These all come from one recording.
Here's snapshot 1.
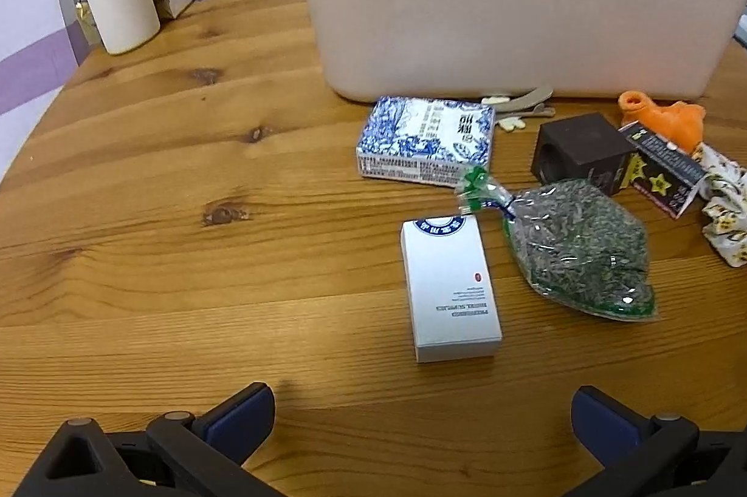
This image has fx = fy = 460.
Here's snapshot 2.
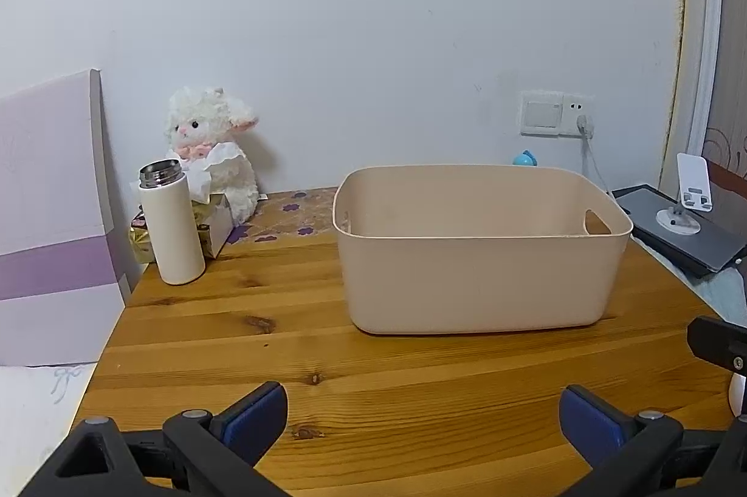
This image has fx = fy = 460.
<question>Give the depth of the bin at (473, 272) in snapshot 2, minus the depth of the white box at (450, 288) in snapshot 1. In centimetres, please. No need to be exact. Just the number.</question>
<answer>23</answer>
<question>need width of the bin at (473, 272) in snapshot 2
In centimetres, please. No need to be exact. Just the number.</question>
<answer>27</answer>
